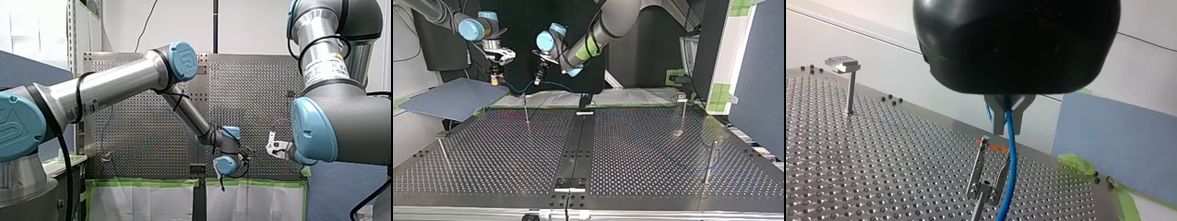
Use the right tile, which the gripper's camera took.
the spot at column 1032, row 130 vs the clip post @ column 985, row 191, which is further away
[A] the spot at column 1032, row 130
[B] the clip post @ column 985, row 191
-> [A]
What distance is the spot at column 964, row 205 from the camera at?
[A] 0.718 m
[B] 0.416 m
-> [B]
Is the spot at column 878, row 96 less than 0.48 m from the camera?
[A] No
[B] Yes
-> [A]
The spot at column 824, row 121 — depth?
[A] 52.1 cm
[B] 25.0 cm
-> [A]
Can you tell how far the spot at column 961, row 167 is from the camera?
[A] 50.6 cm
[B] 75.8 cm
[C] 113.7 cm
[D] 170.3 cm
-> [A]
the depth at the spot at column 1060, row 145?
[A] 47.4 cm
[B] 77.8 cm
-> [B]
